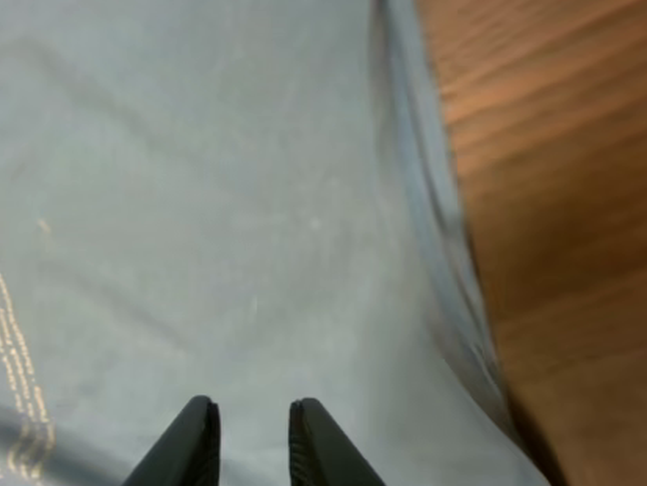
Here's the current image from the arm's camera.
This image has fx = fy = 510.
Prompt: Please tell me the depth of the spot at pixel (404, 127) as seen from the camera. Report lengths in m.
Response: 0.182 meters.

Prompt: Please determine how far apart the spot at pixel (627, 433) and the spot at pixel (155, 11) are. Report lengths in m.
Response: 0.230 meters.

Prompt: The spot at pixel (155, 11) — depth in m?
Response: 0.202 meters.

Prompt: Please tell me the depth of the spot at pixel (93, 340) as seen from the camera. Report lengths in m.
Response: 0.241 meters.

